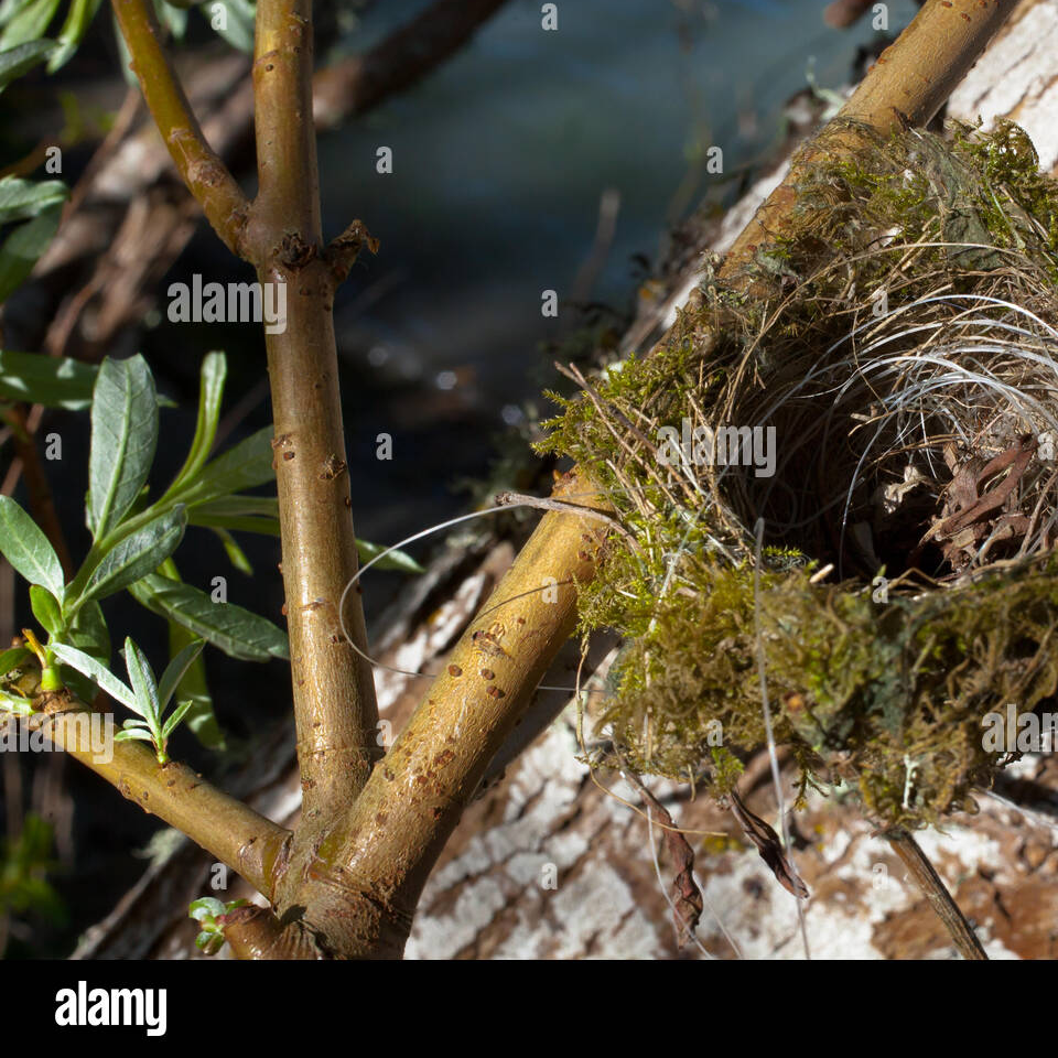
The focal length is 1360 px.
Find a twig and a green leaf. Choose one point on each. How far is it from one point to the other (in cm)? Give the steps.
Twig: at (163, 787), depth ≈ 20.5 cm
Green leaf: at (120, 440), depth ≈ 23.2 cm
Offset across the image ≈ 5.7 cm
Depth offset = 23.2 - 20.5 = 2.7 cm
Straight-line distance = √(offset across the image² + depth offset²) = √(5.7² + 2.7²) = 6.3 cm
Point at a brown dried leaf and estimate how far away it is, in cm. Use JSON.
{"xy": [683, 871], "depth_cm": 19.6}
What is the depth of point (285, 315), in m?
0.210
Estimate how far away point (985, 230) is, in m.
0.216
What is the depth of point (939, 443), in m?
0.260
